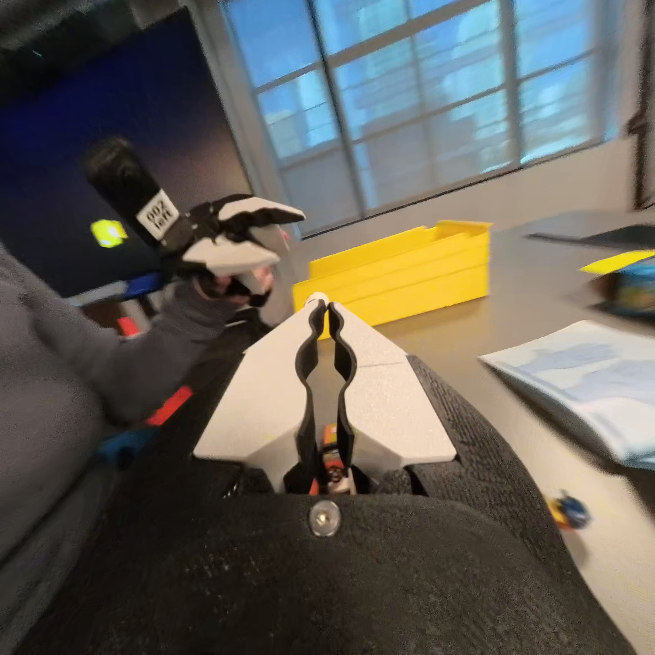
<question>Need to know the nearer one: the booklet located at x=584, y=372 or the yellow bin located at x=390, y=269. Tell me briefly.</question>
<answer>Looks like the booklet.</answer>
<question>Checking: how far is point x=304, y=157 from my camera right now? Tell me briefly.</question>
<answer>8.9 feet from the camera.</answer>
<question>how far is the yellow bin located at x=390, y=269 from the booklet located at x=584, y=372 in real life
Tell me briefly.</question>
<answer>I get 0.8 feet.</answer>
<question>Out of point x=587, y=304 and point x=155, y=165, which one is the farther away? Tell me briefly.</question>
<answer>Probably point x=155, y=165.</answer>
